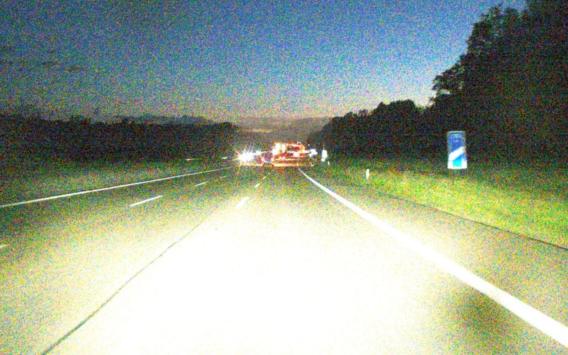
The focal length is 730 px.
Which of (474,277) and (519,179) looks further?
(519,179)

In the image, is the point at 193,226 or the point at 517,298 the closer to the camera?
the point at 517,298

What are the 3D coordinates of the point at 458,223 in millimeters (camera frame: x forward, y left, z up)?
(18503, -4452, -1125)

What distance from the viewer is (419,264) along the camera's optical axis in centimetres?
1099

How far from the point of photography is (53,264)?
10.6 metres

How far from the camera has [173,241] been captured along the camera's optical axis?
13642 millimetres

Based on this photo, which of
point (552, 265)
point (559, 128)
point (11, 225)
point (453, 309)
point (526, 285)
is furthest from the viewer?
point (559, 128)

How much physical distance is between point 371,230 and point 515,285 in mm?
7210

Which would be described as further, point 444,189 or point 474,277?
point 444,189

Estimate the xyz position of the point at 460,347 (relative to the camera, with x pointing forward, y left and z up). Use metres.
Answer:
(6.11, -1.48, -1.35)

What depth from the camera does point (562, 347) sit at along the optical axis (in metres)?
6.10

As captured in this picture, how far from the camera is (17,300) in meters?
7.84

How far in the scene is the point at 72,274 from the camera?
31.7 feet

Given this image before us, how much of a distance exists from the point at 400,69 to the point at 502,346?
2546 cm

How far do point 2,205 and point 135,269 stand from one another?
47.1 feet

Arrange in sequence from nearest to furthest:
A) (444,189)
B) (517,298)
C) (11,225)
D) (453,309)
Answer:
1. (453,309)
2. (517,298)
3. (11,225)
4. (444,189)

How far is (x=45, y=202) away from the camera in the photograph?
24710 mm

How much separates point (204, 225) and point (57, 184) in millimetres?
16989

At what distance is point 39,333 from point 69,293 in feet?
6.44

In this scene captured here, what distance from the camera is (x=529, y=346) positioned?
6109mm

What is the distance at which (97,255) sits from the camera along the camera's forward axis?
1157 cm

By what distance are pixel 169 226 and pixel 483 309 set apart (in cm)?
1018

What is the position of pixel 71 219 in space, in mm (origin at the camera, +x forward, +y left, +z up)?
(18005, 5235, -987)
